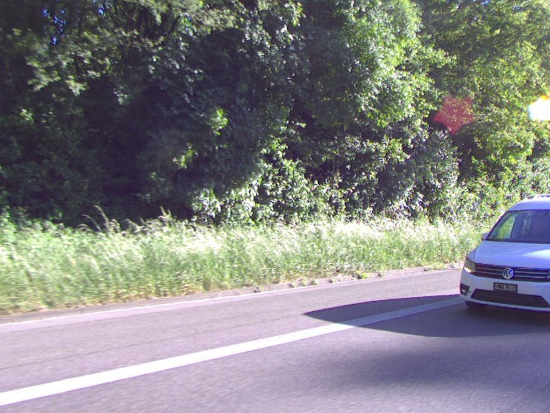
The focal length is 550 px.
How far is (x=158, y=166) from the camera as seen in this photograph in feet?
40.5

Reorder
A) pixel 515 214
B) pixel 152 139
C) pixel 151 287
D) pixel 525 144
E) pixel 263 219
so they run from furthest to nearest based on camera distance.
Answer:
1. pixel 525 144
2. pixel 263 219
3. pixel 152 139
4. pixel 515 214
5. pixel 151 287

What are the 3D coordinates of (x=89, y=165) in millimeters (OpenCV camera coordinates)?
(-4180, -901, 11950)

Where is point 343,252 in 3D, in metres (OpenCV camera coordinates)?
(1.55, 1.02, 12.96)

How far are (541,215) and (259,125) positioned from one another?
649cm

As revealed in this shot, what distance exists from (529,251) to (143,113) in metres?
8.61

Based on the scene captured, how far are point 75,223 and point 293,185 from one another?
697 centimetres

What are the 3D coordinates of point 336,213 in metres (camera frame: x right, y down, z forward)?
(1.95, 0.23, 18.18)

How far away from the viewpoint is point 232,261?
10448 mm

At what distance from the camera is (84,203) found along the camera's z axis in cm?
1196

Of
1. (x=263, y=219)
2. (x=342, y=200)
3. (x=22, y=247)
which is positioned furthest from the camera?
(x=342, y=200)

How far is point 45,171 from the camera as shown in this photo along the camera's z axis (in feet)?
37.5

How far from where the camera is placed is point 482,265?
8581mm

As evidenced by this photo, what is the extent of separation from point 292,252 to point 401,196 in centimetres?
994

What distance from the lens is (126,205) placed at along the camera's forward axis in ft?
41.4

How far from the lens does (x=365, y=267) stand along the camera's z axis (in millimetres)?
13309

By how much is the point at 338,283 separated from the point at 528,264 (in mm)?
4140

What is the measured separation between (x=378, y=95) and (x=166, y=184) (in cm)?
576

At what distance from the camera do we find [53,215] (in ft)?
36.5

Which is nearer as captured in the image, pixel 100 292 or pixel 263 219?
pixel 100 292

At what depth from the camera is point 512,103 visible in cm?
2366

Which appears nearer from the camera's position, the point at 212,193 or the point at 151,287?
the point at 151,287
